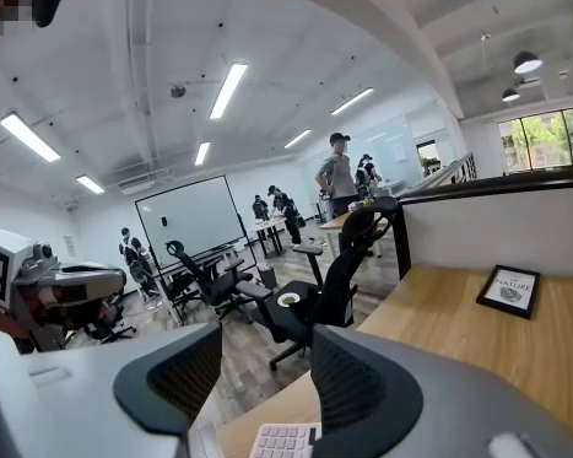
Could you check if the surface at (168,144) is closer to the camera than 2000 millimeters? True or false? false
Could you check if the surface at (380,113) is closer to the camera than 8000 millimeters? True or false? true
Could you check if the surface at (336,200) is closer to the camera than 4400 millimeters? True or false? true
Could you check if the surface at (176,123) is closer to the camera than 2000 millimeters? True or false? false
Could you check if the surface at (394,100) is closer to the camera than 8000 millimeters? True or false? true
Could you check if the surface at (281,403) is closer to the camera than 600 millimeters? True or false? true
